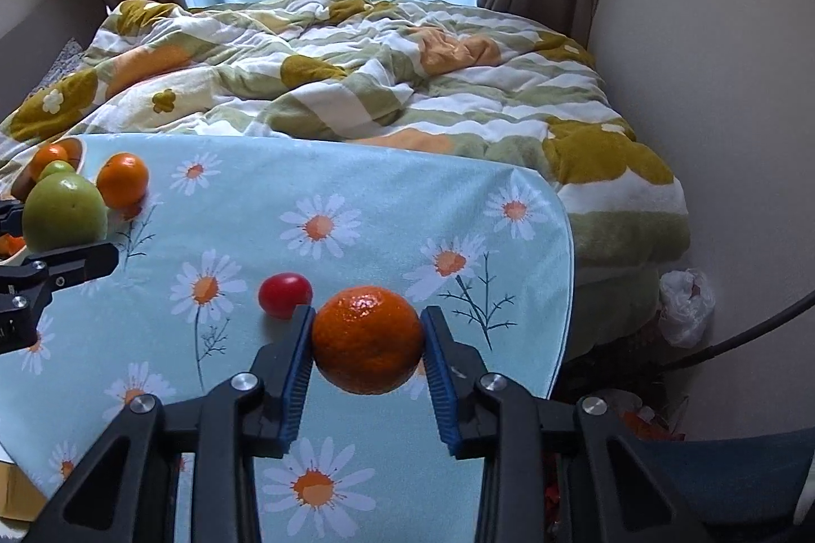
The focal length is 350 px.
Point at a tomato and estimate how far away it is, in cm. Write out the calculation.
Pixel: (284, 292)
Opposite edges: (263, 309), (306, 278)
Apparent span = √((306 − 263)² + (309 − 278)²) = 53 px
True span ≈ 3.3 cm
Depth = focal length × true span / apparent span = 350 × 3.3 / 53 = 21.8 cm
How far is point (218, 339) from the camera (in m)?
0.210
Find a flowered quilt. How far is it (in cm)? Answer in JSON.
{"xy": [318, 62], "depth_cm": 67.4}
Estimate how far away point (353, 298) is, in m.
0.109
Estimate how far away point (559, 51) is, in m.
0.766
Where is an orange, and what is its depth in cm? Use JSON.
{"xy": [365, 334], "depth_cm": 10.1}
